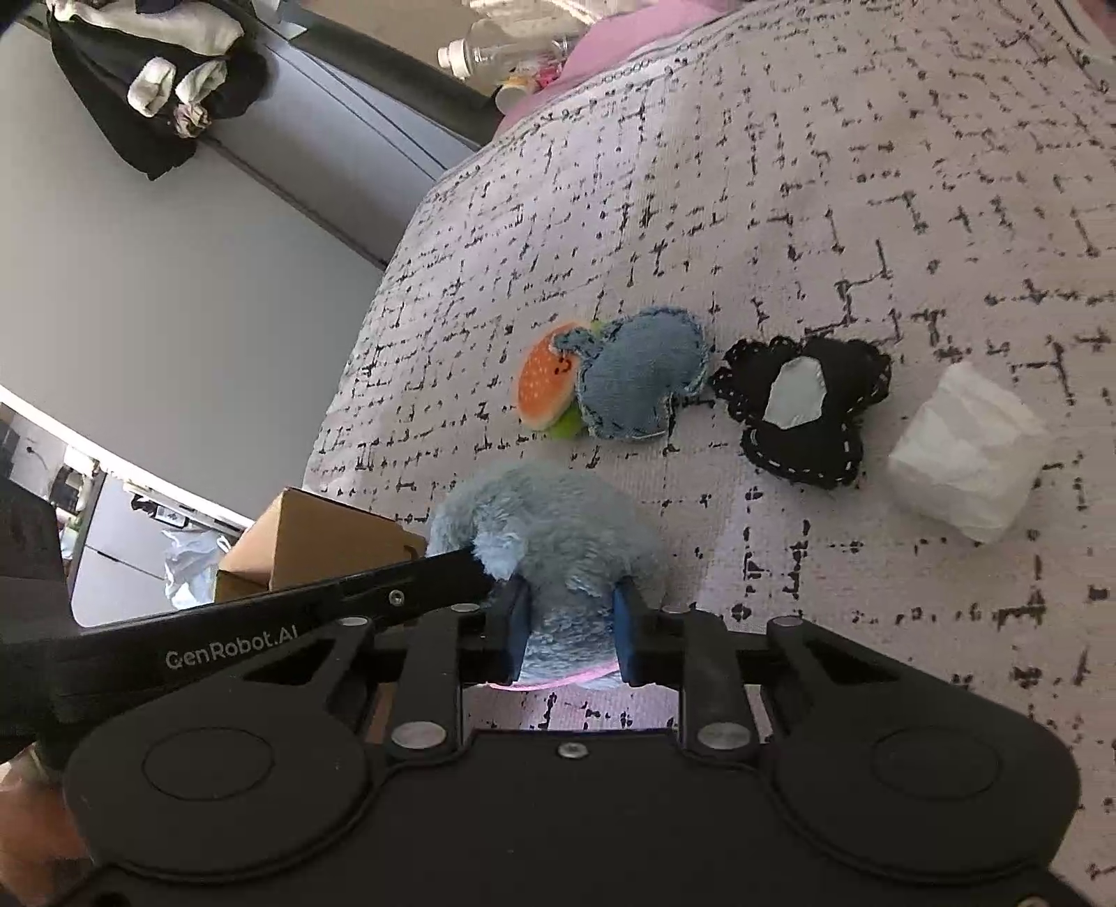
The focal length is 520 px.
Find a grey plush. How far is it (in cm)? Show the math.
Position in the image: (649, 360)
Endpoints: (577, 391), (709, 356)
Span in pixels = sqrt((709 - 577)^2 + (391 - 356)^2) = 137 px
Physical span: about 6.0 cm
Depth = focal length * physical span / span in pixels = 520 * 6.0 / 137 = 22.8 cm
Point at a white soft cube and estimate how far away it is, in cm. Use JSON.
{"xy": [967, 461], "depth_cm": 11.1}
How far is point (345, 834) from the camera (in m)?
0.038
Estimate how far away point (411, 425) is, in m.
0.393
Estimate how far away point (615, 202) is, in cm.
33.5
